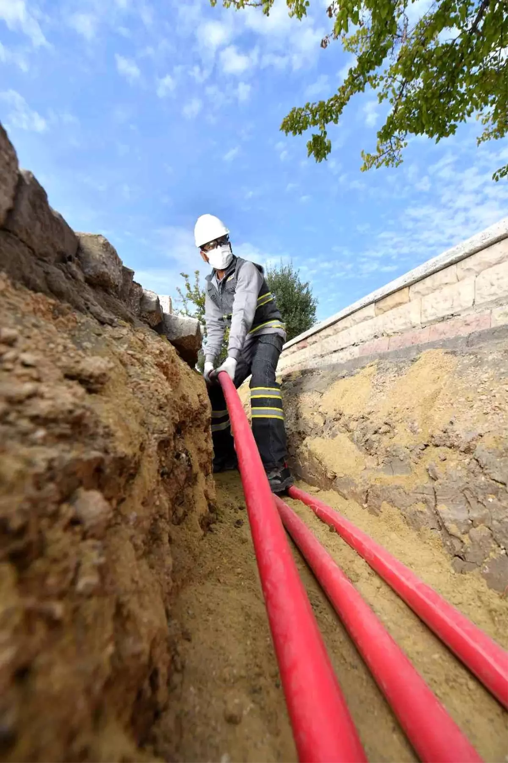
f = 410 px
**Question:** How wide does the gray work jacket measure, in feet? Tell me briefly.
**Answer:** Roughly 2 ft.

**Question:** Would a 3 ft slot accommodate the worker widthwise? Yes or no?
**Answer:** yes

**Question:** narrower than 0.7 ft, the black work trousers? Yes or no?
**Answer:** no

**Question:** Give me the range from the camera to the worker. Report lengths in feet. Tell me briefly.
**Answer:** The camera is 8 ft from the worker.

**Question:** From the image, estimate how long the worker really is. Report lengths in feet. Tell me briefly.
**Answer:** around 5 ft

